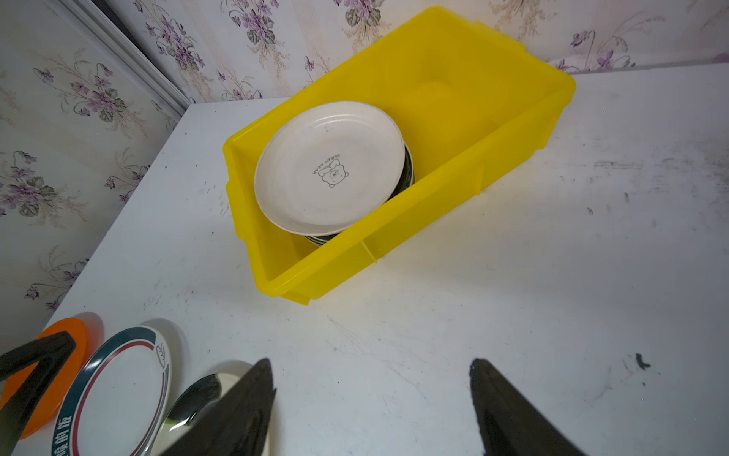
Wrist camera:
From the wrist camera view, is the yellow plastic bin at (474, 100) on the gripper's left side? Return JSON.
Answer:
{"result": false}
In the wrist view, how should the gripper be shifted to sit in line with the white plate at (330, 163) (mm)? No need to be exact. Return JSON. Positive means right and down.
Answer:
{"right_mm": -49, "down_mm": -1}
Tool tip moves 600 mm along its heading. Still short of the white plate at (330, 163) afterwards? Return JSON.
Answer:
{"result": false}
